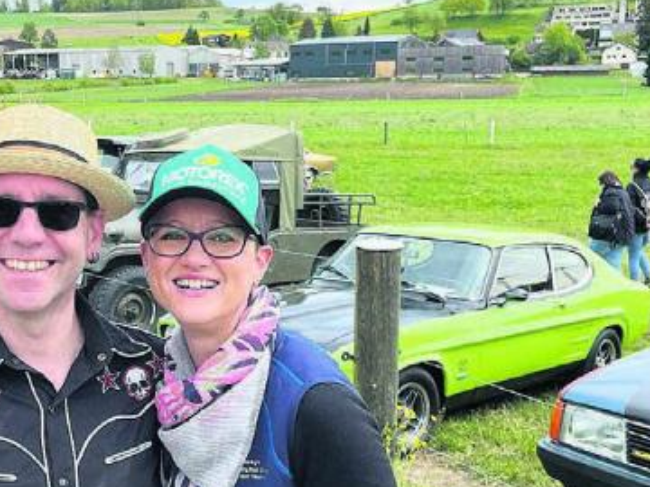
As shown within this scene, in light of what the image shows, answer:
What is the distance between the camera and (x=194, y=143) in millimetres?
10868

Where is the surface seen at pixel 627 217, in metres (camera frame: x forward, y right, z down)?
(11.28, 3.29, -0.28)

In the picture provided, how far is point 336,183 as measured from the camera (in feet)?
81.4

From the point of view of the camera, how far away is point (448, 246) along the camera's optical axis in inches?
300

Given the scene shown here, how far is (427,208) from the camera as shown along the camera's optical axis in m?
20.1

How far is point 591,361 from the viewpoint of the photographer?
821 centimetres

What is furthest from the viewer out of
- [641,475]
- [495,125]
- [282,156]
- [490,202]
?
[495,125]

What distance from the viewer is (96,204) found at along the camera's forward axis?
1.99 m

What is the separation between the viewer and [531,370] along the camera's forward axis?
7504mm

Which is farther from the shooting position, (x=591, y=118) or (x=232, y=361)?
(x=591, y=118)

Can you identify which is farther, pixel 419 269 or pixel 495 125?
pixel 495 125

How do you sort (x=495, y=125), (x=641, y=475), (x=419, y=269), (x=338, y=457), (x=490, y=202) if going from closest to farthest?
(x=338, y=457) < (x=641, y=475) < (x=419, y=269) < (x=490, y=202) < (x=495, y=125)

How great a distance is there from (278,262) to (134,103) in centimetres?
6222

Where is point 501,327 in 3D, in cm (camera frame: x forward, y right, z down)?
(712, 123, 60)

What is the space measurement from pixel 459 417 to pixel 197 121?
1742 inches

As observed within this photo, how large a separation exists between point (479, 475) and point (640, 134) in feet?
129

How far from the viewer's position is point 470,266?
7.42 m

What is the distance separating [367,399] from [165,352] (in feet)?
8.66

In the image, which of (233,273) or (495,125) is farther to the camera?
(495,125)

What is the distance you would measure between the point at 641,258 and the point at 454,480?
281 inches

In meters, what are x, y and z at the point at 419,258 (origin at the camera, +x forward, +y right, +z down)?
(7.59, 0.71, 0.12)

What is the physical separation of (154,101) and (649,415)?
230 ft

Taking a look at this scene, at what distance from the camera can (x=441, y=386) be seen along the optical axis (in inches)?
265
